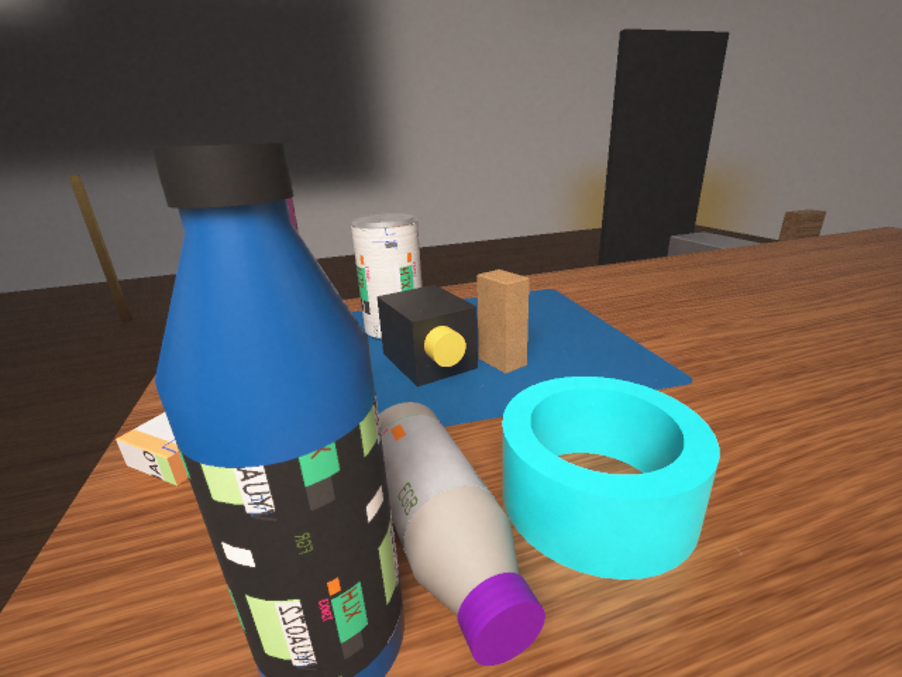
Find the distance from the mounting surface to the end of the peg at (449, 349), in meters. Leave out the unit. 0.017
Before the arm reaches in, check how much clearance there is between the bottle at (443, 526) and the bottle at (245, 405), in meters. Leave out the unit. 0.006
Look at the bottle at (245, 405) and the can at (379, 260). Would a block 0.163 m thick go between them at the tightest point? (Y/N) Y
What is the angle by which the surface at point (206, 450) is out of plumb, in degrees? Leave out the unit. 0
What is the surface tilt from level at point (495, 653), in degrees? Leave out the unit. 90
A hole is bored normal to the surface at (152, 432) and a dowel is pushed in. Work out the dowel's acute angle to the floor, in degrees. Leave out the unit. 90
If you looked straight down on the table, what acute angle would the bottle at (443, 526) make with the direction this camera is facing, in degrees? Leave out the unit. 22
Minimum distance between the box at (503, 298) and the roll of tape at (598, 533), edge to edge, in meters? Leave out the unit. 0.098
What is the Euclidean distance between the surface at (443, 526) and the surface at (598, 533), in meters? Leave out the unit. 0.070
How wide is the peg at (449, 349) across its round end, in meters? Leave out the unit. 0.030
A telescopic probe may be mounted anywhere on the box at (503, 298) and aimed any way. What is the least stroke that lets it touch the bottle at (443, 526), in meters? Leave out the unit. 0.121
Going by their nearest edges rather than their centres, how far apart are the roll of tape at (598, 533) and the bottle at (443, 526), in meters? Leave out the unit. 0.014
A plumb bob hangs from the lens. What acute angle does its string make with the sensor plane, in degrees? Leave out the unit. 24
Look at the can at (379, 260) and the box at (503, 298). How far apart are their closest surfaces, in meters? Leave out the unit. 0.085
